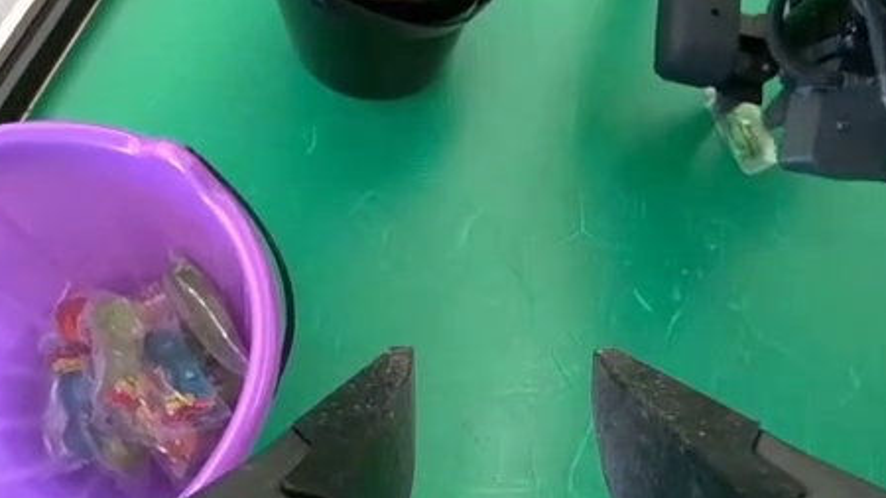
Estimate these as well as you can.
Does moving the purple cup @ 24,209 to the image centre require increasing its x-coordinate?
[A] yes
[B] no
A
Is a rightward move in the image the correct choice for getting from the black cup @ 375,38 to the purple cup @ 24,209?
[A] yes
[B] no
B
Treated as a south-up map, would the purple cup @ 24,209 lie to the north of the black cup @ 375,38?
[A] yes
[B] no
A
